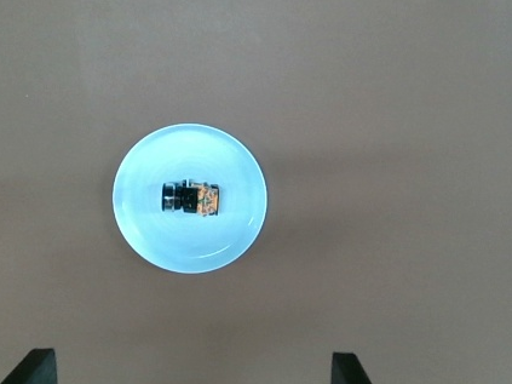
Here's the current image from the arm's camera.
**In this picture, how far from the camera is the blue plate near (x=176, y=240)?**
It's roughly 0.585 m from the lens.

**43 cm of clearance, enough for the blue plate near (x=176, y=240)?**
Yes.

